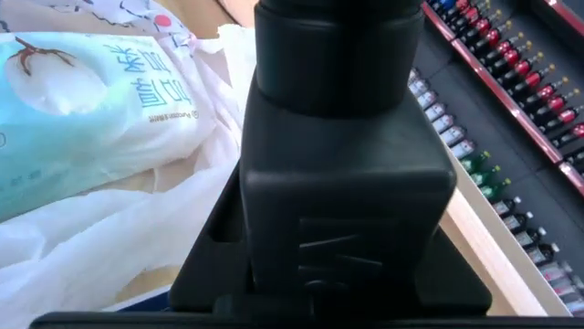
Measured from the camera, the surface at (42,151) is 6.0 inches away.
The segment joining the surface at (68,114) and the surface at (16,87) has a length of 1.0 inches.
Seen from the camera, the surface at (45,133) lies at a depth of 6.0 inches.
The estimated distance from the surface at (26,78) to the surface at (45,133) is 1.1 inches.
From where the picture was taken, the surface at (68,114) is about 6.4 inches away.
